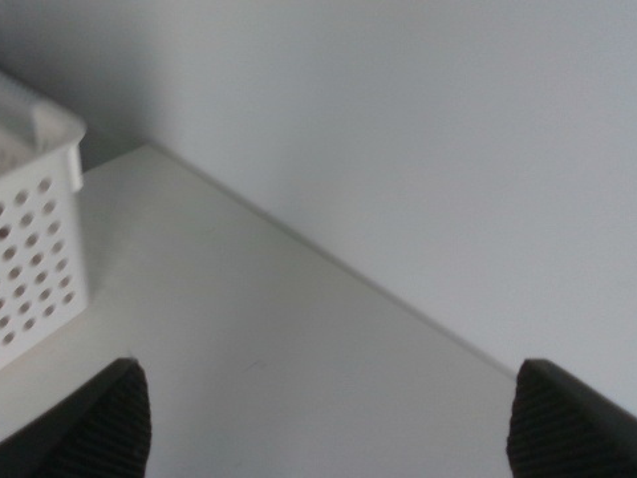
[request] Is distance camera to the surface at 32,391 smaller than 60 centimetres? Answer yes or no.
[reply] Yes
[request] From the camera, how far is the surface at 523,271? Tell me briefly.
[reply] Approximately 37.9 centimetres.
[request] How far do you reckon the surface at 532,428 is from the surface at 266,413? Tell me briefly.
[reply] Estimated: 30.2 centimetres.
[request] Work out how far the surface at 532,428 is from the camera's viewpoint. Tell me briefly.
[reply] About 11.0 centimetres from the camera.
